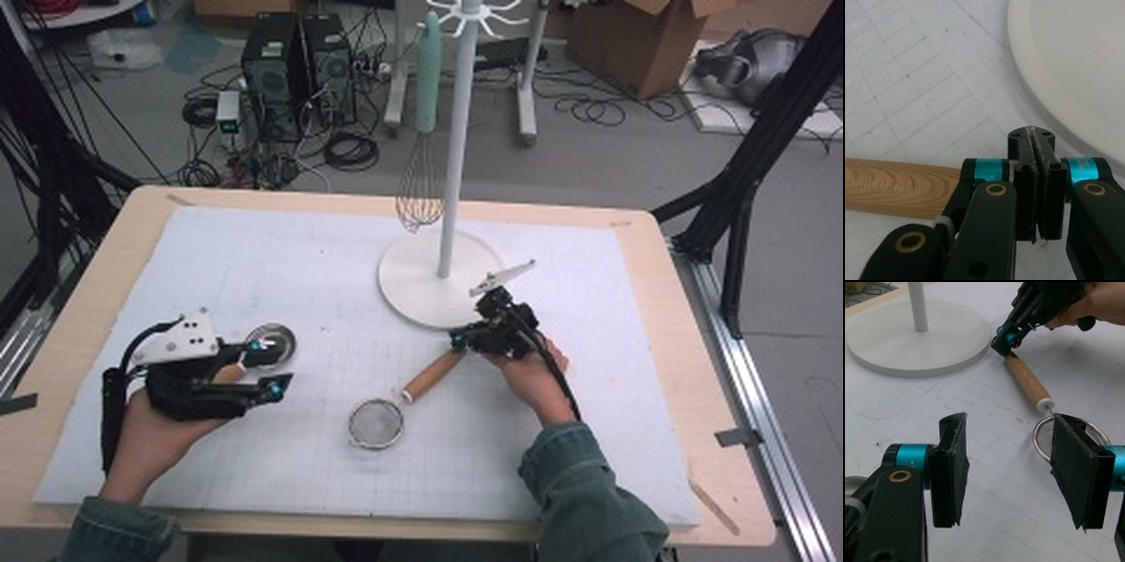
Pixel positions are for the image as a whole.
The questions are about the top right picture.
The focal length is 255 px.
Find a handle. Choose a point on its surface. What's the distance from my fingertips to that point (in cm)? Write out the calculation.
Where the fingertips would meet: pixel (1022, 154), depth: about 11.2 cm
Handle: pixel (865, 187), depth: about 10.9 cm
Forward = object depth - fingertip depth = 10.9 - 11.2 = -0.3 cm
Right of the fingertips: about -6.8 cm
Down from the fingertips: about 1.4 cm
Distance = sqrt(forward^2 + right^2 + down^2) = sqrt((-0.3)^2 + (-6.8)^2 + 1.4^2) = 6.9 cm
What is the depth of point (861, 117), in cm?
15.0
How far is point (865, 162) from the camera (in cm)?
11.2
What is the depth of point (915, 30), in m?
0.17
